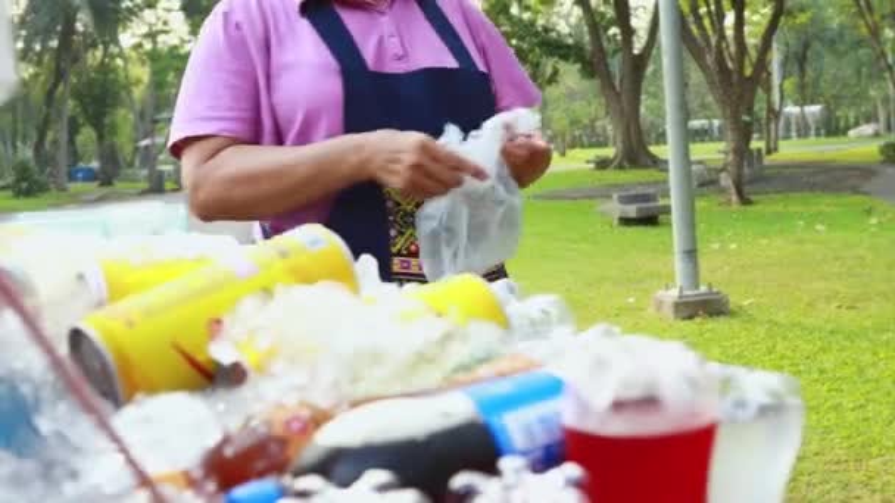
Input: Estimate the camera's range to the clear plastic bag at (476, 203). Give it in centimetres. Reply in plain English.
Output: The clear plastic bag at (476, 203) appears at a camera distance of 233.7 cm.
